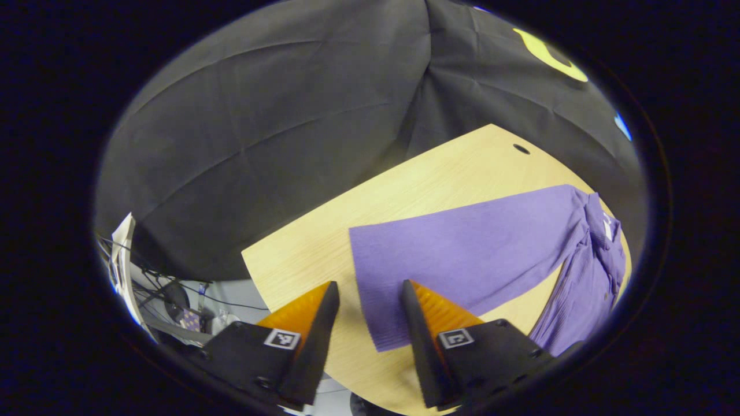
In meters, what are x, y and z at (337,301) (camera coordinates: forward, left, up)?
(0.130, 0.025, -0.081)

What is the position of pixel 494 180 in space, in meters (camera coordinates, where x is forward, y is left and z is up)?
(0.247, -0.201, 0.057)

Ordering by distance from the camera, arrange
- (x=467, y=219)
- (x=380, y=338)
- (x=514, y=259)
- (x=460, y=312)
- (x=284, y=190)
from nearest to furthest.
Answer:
1. (x=460, y=312)
2. (x=380, y=338)
3. (x=514, y=259)
4. (x=467, y=219)
5. (x=284, y=190)

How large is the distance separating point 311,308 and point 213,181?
0.630 m

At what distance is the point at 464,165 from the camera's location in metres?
0.275

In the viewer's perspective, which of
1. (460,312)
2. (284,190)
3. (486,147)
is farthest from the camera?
(284,190)

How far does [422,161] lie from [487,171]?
0.117 metres

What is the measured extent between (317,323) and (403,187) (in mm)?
203

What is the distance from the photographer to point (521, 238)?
165 mm

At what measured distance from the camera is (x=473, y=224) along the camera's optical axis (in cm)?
18.7

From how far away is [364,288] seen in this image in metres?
0.145

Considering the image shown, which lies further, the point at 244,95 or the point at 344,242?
the point at 244,95

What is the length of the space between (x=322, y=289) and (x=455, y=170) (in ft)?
0.863

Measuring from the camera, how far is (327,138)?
26.54 inches

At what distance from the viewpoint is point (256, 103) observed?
398mm

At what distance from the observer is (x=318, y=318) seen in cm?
8.6

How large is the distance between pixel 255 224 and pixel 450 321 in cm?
79.1

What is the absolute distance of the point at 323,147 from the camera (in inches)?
27.14

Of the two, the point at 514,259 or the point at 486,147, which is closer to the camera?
the point at 514,259

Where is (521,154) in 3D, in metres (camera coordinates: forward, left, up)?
(0.335, -0.390, 0.166)

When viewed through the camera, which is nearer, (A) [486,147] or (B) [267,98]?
(A) [486,147]

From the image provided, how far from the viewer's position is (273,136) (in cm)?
51.8
